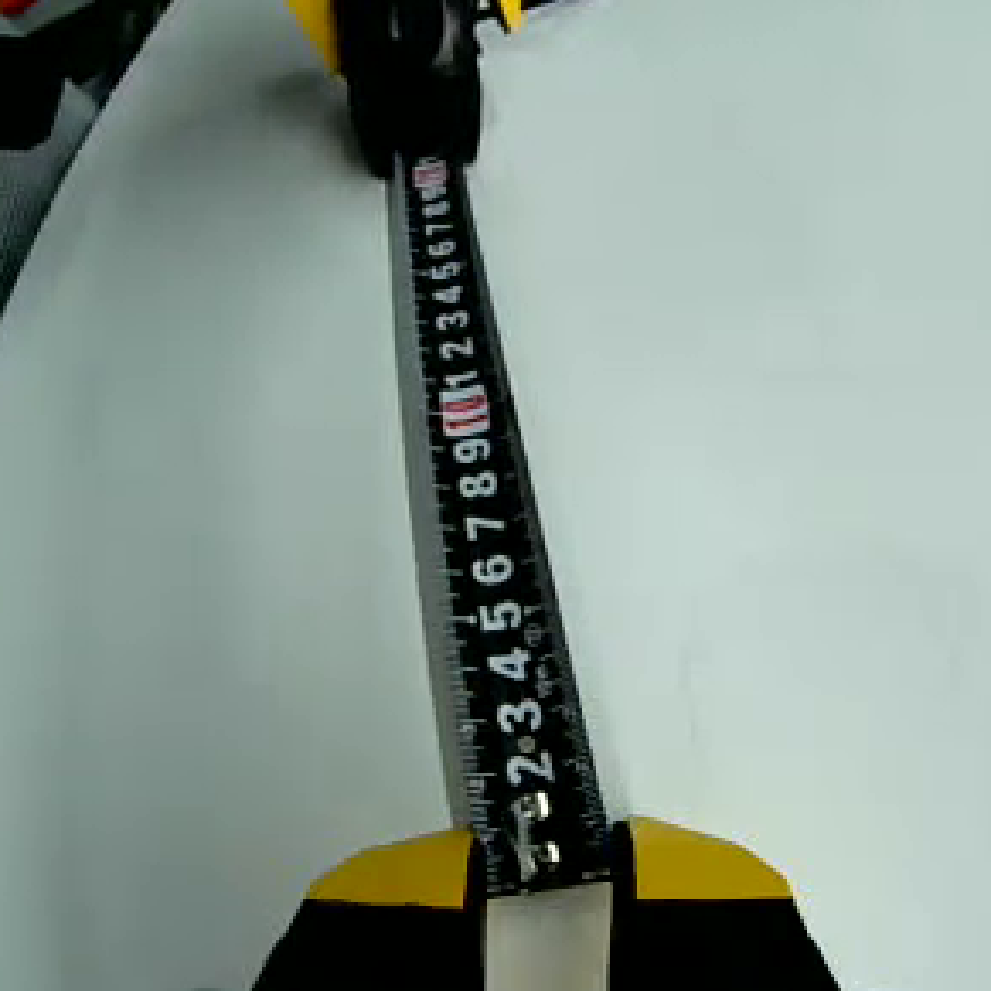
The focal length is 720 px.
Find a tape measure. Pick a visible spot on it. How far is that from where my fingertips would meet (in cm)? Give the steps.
Where the fingertips would meet: pixel (570, 801), depth: about 12.5 cm
Tape measure: pixel (536, 815), depth: about 11.8 cm
Ahead = object depth - fingertip depth = 11.8 - 12.5 = -0.7 cm
Right of the fingertips: about -0.6 cm
Down from the fingertips: about -0.1 cm
Total distance = sqrt(ahead^2 + right^2 + down^2) = sqrt((-0.7)^2 + (-0.6)^2 + (-0.1)^2) = 0.9 cm
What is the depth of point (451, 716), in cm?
14.1
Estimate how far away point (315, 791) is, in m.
0.132
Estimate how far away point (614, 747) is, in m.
0.137
